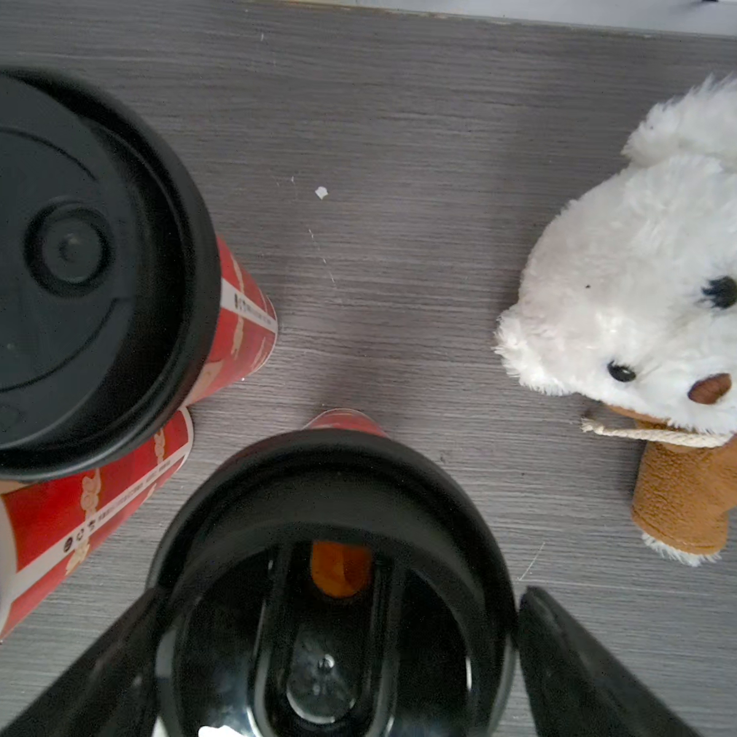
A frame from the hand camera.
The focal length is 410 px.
Along the tool axis, the plush bear at <677, 287> sits beyond the tool tip by 101 mm.
The alignment correction needed for the plush bear at <677, 287> in the gripper's own frame is 131 mm right and 42 mm up.
